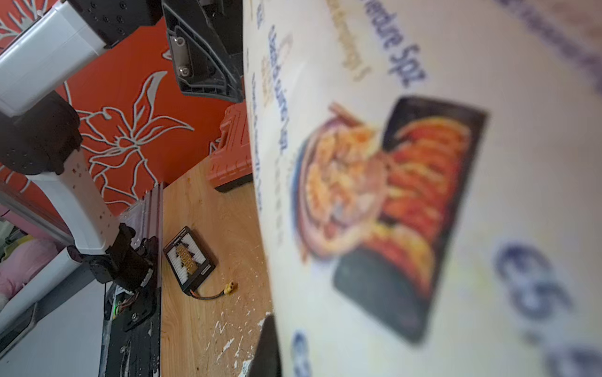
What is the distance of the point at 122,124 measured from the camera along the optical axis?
31.37 inches

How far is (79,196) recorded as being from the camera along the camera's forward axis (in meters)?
0.474

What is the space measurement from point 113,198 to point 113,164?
10.8 cm

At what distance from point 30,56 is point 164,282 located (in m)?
0.452

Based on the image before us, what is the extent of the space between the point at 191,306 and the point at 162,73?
531mm

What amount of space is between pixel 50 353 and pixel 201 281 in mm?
405

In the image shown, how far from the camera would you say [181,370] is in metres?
0.512

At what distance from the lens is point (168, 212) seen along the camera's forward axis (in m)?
0.801

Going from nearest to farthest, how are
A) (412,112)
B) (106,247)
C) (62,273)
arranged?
(412,112) < (106,247) < (62,273)

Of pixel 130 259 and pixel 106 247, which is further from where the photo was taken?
pixel 130 259

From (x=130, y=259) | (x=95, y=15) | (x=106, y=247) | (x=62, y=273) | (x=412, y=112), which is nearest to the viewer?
(x=412, y=112)

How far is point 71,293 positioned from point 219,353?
0.535 meters

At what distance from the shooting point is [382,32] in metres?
0.057

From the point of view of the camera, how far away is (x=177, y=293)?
2.013 feet

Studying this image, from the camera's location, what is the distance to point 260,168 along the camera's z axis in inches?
3.38

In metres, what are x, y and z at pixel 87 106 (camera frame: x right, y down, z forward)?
(-0.537, -0.192, 0.743)

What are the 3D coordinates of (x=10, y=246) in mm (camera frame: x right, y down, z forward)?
(-954, 176, 1003)

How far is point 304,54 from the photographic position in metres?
0.068

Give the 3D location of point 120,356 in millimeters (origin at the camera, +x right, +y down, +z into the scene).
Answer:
(-330, 281, 588)

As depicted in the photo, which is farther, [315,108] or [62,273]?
[62,273]

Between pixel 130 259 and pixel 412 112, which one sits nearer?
pixel 412 112

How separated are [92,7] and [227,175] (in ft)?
1.388

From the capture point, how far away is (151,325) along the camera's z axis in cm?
59.6
